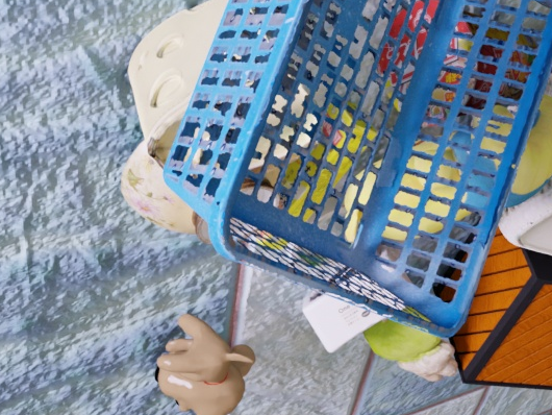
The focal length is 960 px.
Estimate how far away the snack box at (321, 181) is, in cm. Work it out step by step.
Opposite edges: (352, 102), (303, 221)
Actual size ≈ 11.2 cm
Apparent size = √((352 − 303)² + (221 − 102)²) = 129 px
Distance from the camera = focal length × actual size ÷ apparent size = 960 × 11.2 ÷ 129 = 83.3 cm
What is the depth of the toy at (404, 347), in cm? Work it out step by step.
Opposite edges: (363, 331), (457, 368)
Actual size ≈ 10.9 cm
Apparent size = √((457 − 363)² + (368 − 331)²) = 101 px
Distance from the camera = focal length × actual size ÷ apparent size = 960 × 10.9 ÷ 101 = 103.6 cm
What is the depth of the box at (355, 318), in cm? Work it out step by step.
Opposite edges: (324, 348), (402, 300)
Actual size ≈ 9.3 cm
Apparent size = √((402 − 324)² + (348 − 300)²) = 92 px
Distance from the camera = focal length × actual size ÷ apparent size = 960 × 9.3 ÷ 92 = 97.0 cm
